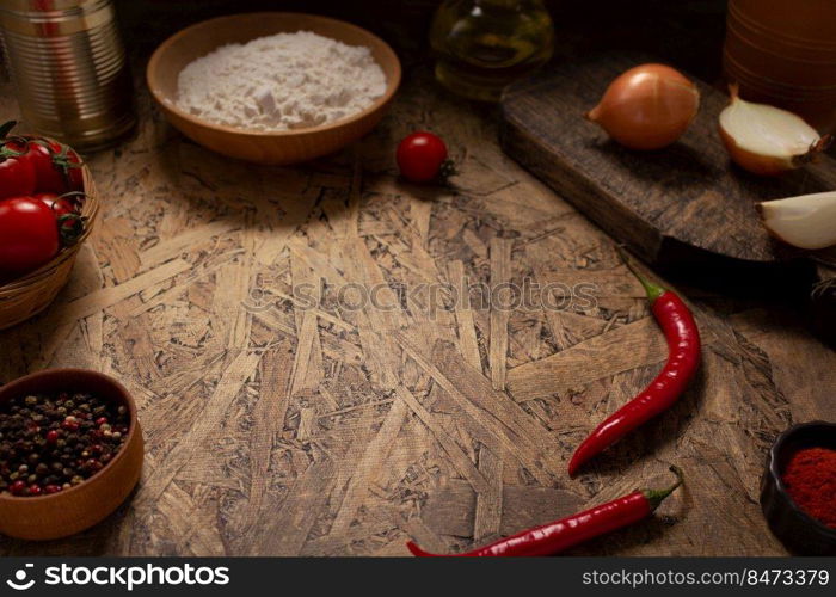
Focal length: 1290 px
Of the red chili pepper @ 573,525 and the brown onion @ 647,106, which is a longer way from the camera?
My answer is the brown onion.

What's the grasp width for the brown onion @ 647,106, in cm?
My estimate is 6.9cm.

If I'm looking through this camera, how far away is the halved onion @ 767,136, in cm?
About 77.1cm.

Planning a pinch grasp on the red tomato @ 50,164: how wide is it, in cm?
Somewhere near 2.9cm.

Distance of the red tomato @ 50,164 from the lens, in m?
Its depth is about 0.715m.

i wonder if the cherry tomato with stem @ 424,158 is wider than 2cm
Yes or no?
Yes.

